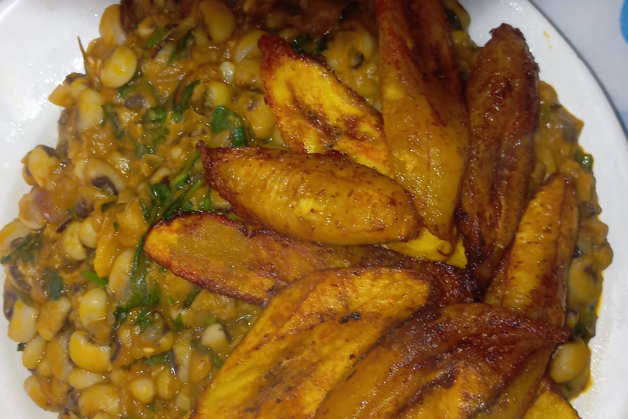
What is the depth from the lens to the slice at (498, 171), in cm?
24.5
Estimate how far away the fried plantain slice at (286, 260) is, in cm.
24.0
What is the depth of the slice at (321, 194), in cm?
23.1
